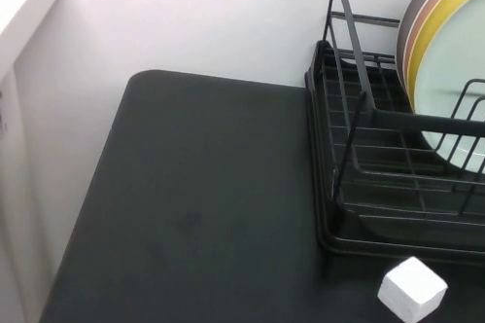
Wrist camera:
Measured across, the white cube at x=411, y=290 comes to 0.043 m.
From the camera's viewpoint, the farther of the rack at x=392, y=199 and the white cube at x=411, y=290 is the rack.
